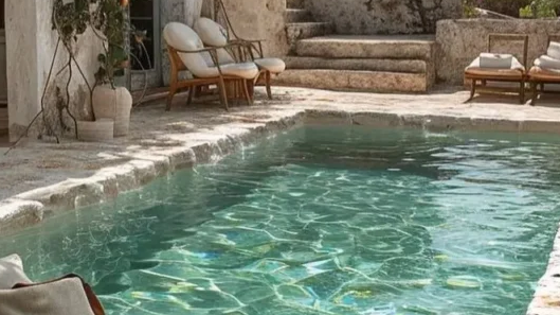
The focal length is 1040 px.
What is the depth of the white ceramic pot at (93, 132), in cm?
940.6
